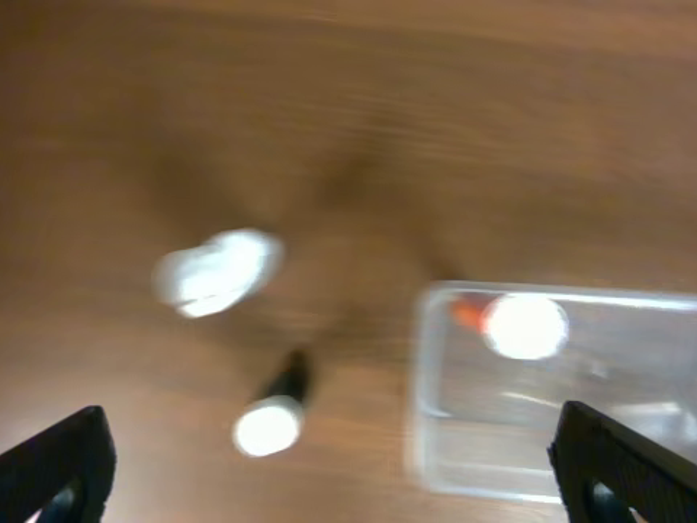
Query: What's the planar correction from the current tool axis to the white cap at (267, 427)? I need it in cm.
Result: 4.2 cm left, then 14.1 cm down.
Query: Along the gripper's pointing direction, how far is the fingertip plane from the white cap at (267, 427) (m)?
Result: Roughly 0.139 m.
